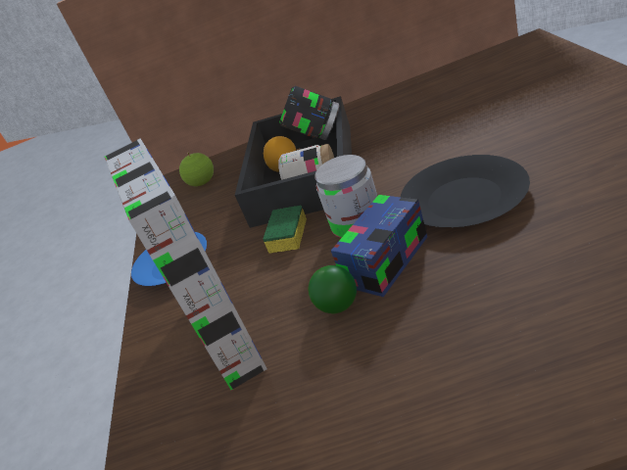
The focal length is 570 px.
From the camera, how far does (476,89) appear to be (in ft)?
3.937

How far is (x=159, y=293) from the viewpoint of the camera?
0.964m

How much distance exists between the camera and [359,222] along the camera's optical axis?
825 mm

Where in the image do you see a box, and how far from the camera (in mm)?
(183, 262), 627 mm

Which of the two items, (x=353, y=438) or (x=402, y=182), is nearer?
(x=353, y=438)

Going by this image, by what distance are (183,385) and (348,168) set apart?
40.1 centimetres

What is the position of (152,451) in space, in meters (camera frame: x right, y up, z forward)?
(-0.202, -0.272, 0.696)

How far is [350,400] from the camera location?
67.1cm

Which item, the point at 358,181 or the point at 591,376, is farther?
the point at 358,181

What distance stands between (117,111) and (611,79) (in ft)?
3.538

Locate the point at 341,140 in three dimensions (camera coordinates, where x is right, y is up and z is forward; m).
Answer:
(0.051, 0.173, 1.040)

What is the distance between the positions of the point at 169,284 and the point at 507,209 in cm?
49.3

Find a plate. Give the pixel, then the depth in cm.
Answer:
[467, 190], 92.4 cm

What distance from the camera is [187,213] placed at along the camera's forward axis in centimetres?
116.0

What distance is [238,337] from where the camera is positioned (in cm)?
70.5

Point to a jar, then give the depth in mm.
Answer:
[345, 191], 861 mm

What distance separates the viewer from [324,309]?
769 millimetres

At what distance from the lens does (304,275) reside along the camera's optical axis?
0.883 metres

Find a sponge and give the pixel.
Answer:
[285, 229]

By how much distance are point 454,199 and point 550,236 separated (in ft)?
0.555

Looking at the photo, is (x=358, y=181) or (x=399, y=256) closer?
(x=399, y=256)
